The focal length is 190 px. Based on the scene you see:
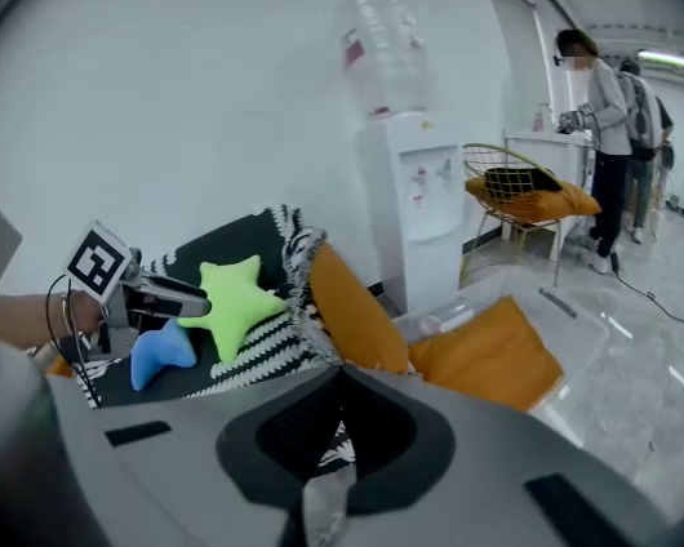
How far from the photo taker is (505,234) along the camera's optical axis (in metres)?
1.247

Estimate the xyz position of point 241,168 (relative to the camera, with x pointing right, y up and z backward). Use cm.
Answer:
(-36.4, 38.1, -61.6)

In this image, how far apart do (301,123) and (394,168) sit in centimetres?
39.5

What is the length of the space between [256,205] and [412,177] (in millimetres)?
568

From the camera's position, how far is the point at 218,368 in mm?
450

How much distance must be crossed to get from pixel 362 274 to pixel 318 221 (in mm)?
370

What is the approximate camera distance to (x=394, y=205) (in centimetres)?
61.6

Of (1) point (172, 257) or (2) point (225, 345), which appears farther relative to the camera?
(1) point (172, 257)

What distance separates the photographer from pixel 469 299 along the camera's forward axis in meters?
0.629

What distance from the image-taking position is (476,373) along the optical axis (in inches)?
19.08

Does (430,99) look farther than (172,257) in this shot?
Yes

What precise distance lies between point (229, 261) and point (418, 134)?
2.483ft

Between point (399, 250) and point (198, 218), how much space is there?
77.7cm

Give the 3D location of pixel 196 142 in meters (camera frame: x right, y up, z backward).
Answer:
(-0.509, 0.457, -0.516)

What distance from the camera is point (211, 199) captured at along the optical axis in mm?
625

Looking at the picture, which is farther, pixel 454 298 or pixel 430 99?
pixel 430 99

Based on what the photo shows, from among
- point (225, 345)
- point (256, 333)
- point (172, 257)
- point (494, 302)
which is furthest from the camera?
point (494, 302)

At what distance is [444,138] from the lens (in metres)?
0.509

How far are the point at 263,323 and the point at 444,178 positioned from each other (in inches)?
29.76

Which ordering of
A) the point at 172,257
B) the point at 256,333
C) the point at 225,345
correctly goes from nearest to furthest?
the point at 225,345
the point at 256,333
the point at 172,257

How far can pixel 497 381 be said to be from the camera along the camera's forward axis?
45.0 cm

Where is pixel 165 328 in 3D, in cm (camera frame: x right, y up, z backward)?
(-54.4, -17.0, -47.4)

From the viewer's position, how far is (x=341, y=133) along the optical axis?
2.184 feet
